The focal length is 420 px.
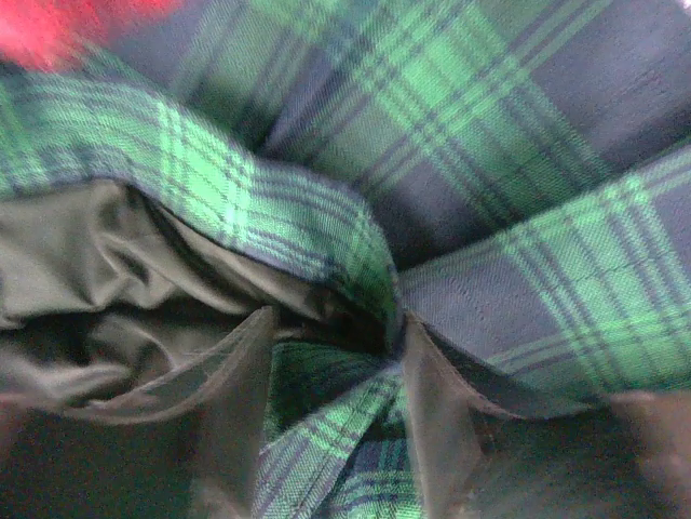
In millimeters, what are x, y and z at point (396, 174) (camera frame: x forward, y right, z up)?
(153, 19, 31)

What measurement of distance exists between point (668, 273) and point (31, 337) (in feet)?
0.803

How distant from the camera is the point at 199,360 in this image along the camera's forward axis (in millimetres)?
98

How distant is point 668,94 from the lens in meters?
0.117

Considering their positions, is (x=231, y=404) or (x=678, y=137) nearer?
(x=231, y=404)

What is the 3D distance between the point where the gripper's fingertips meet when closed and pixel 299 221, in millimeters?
37

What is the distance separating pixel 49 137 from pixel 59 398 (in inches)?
4.28

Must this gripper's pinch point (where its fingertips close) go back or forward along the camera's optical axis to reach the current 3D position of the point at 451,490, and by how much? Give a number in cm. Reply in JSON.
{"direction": "back", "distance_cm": 7.2}

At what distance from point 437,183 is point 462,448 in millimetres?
99

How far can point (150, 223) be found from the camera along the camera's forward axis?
0.536ft

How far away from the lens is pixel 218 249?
16.2 centimetres

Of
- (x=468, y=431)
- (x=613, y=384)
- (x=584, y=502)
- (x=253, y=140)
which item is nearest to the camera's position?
(x=584, y=502)

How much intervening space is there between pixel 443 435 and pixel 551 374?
91mm

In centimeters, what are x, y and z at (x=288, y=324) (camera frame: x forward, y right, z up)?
(16.4, -2.1, -2.5)

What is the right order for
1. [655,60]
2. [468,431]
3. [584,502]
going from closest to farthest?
[584,502], [468,431], [655,60]

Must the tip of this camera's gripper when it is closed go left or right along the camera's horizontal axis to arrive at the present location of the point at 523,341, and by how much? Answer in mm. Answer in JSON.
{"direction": "right", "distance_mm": 68}

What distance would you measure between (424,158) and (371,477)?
4.59 inches

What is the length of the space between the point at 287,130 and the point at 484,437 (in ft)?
0.444

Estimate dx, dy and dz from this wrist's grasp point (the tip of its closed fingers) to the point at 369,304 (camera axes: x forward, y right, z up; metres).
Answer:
(0.006, 0.011, 0.005)

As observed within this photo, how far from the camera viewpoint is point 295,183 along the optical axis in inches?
5.69

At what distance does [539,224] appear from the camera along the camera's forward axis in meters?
0.140

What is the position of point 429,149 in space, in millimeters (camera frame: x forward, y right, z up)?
(146, 30, 38)

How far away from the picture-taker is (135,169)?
0.155m

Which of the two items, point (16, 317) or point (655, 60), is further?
point (16, 317)

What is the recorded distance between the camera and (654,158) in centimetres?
12.2

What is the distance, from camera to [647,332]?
0.450ft

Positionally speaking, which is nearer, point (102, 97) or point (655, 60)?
point (655, 60)
